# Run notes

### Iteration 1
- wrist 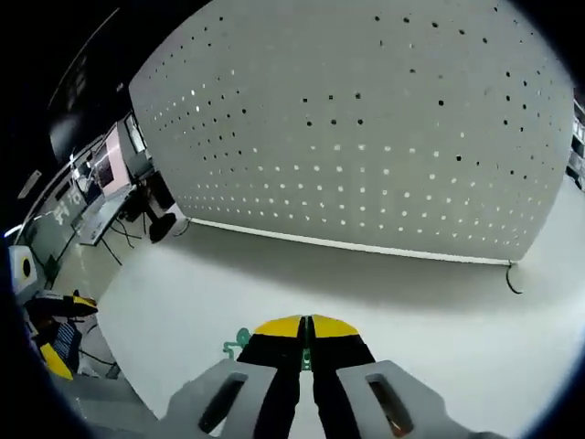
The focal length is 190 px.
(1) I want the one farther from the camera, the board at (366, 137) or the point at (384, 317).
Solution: point at (384, 317)
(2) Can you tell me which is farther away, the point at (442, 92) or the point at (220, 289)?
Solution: point at (220, 289)
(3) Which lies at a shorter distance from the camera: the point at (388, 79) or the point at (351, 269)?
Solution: point at (388, 79)

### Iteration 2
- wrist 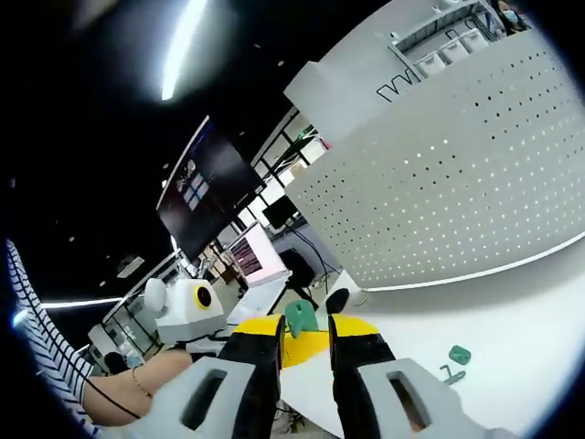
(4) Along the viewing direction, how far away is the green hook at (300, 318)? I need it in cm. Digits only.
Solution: 14.9
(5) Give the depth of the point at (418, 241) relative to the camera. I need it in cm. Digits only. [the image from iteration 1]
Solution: 22.6

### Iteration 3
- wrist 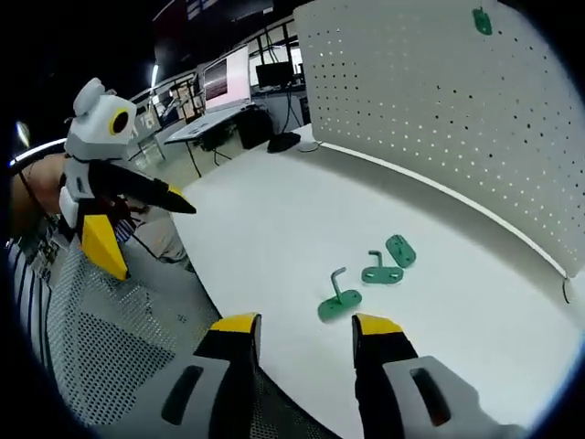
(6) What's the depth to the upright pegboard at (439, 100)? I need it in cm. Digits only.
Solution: 19.4
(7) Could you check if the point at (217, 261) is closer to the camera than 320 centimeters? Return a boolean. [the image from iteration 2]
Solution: false
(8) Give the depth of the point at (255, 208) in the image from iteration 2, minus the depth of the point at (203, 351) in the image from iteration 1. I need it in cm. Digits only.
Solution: 517.2

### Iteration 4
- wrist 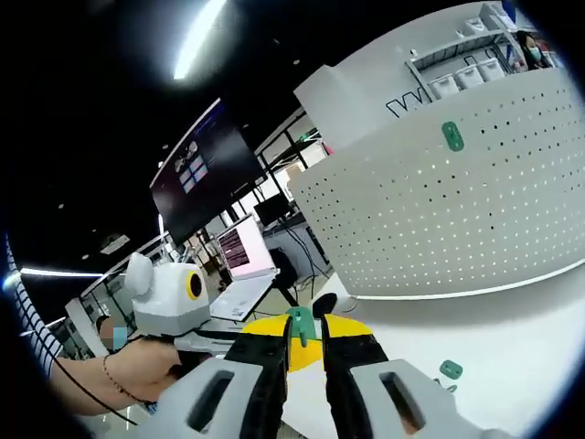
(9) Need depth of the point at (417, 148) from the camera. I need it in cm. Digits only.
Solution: 24.6

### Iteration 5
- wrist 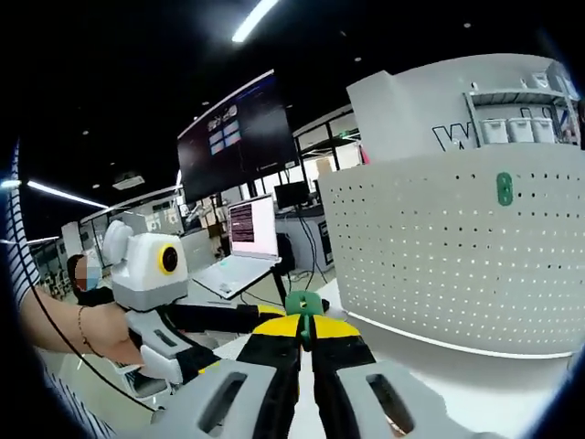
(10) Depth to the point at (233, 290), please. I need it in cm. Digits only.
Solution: 55.4
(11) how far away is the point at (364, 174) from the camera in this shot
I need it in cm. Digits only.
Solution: 33.5
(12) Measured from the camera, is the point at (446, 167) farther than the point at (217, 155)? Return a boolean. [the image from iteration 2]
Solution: false
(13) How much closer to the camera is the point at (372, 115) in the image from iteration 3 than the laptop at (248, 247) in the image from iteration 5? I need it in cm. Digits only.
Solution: 49.6
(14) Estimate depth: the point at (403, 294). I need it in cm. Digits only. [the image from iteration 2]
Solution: 41.2
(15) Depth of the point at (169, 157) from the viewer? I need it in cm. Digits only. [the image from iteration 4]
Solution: 64.1
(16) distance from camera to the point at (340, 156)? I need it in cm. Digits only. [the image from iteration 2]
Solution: 33.5
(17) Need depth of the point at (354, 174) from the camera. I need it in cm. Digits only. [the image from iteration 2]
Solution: 34.1
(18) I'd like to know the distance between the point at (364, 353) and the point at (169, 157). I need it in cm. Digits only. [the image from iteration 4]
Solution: 89.6
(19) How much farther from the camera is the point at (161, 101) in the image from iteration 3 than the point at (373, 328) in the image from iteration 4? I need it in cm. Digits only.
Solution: 282.3
